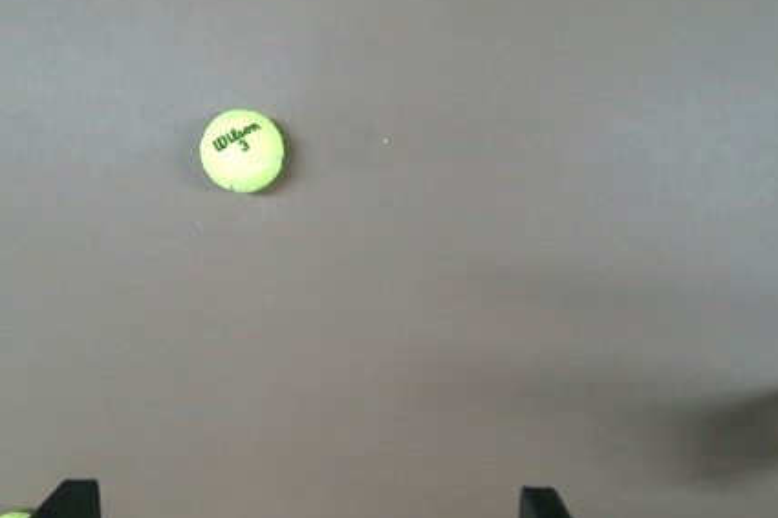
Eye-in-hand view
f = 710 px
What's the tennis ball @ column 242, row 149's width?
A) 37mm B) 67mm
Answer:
B
